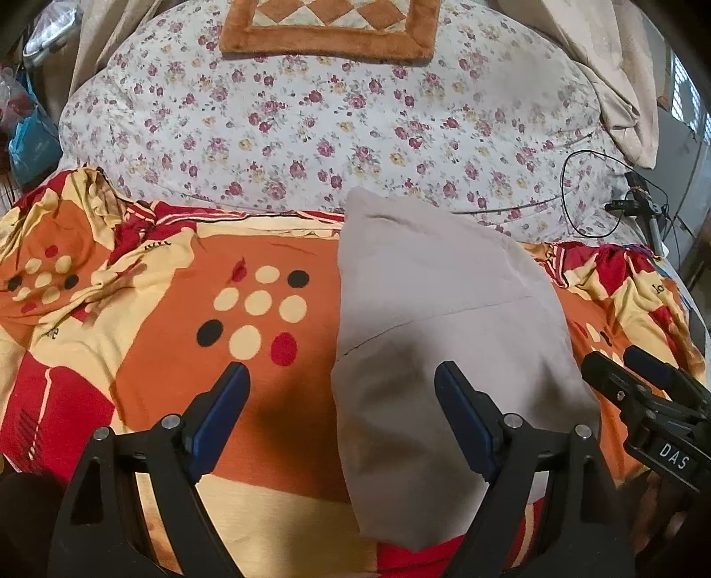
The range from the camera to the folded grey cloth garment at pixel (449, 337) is 166 mm.
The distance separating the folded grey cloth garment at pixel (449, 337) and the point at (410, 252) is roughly 87 mm.
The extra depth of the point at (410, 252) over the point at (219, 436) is 149 mm.
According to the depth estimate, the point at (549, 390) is 144 mm from the camera.
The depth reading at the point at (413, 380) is 144 mm.
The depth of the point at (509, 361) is 160 mm.
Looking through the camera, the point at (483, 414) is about 73 mm away.
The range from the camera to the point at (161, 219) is 409 mm.
